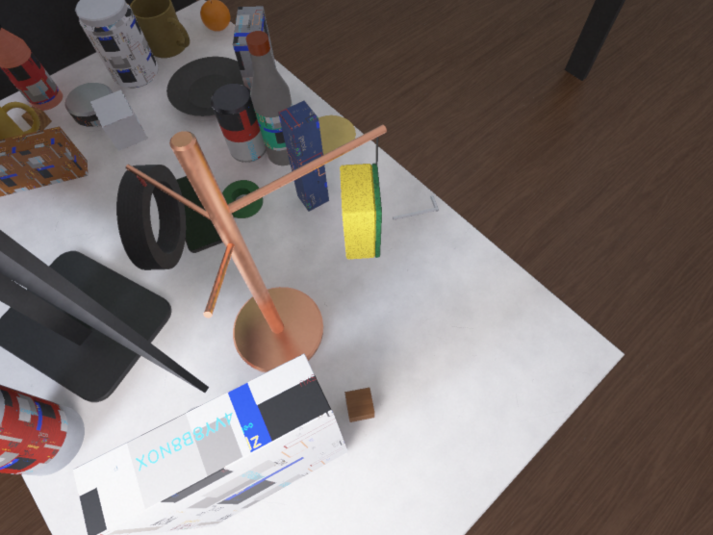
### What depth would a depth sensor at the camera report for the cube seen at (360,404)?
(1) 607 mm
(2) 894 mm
1

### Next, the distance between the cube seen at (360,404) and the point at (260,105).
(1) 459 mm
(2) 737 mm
1

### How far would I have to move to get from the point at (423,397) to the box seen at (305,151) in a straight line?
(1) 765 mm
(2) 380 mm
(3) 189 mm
2

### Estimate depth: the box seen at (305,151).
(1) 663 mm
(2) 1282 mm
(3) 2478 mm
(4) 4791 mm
1

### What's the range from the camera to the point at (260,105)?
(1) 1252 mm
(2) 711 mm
2

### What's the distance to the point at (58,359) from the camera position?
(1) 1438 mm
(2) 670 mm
2

